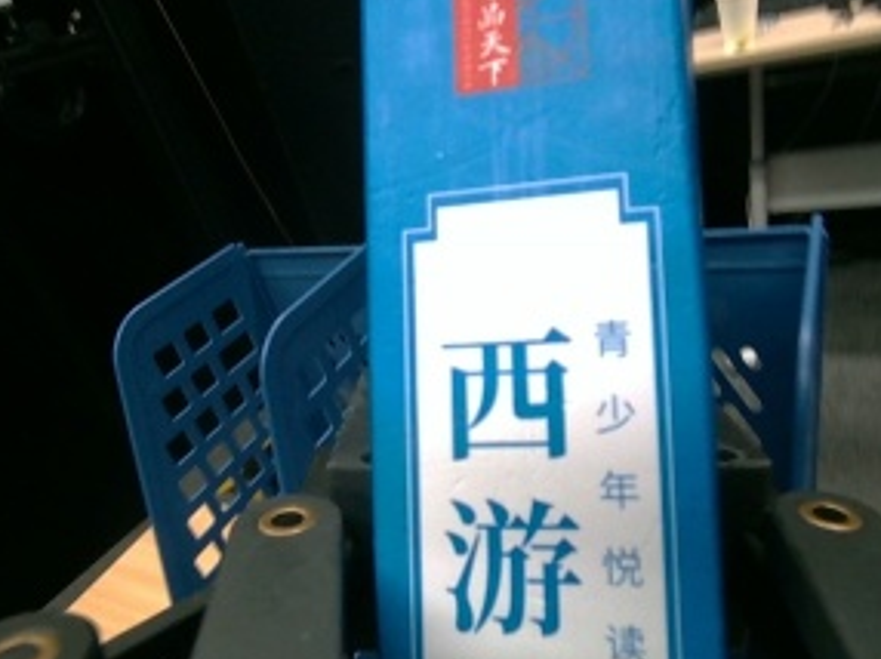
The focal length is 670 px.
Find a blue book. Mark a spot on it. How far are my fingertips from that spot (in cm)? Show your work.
Where the fingertips would meet: pixel (516, 408), depth ≈ 11.2 cm
Blue book: pixel (543, 398), depth ≈ 7.0 cm
Forward = object depth − fingertip depth = 7.0 − 11.2 = -4.2 cm
Right of the fingertips ≈ -0.1 cm
Down from the fingertips ≈ -0.4 cm
Straight-line distance = √(forward² + right² + down²) = √((-4.2)² + (-0.1)² + (-0.4)²) = 4.2 cm
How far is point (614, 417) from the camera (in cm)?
6.8
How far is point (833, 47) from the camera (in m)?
1.16
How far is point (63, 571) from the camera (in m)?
1.36
